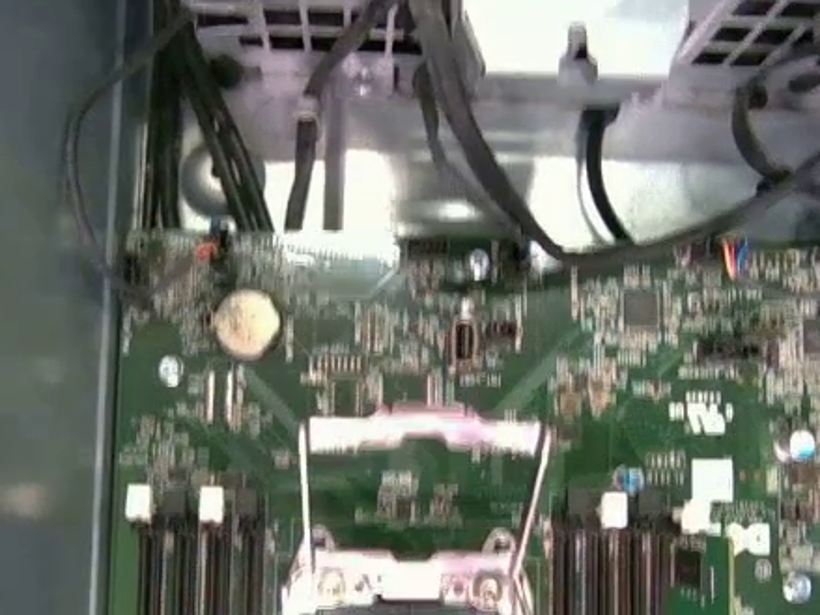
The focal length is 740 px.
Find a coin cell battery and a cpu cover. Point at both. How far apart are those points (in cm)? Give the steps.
Coin cell battery: pixel (247, 324), depth ≈ 22.4 cm
Cpu cover: pixel (406, 587), depth ≈ 22.0 cm
Gap across the image ≈ 9.2 cm
Depth gap = 22.4 − 22.0 = 0.4 cm
Straight-line distance = √(gap across the image² + depth gap²) = √(9.2² + 0.4²) = 9.2 cm
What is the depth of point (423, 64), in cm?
24.5
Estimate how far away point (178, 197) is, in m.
0.249
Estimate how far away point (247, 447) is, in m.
0.227
